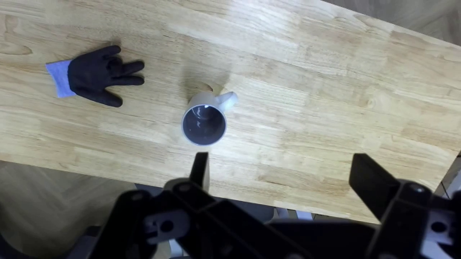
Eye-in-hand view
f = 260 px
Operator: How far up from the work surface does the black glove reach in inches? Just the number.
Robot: 0.9
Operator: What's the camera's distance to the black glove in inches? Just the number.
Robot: 21.3
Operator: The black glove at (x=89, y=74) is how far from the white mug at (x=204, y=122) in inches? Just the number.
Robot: 10.0
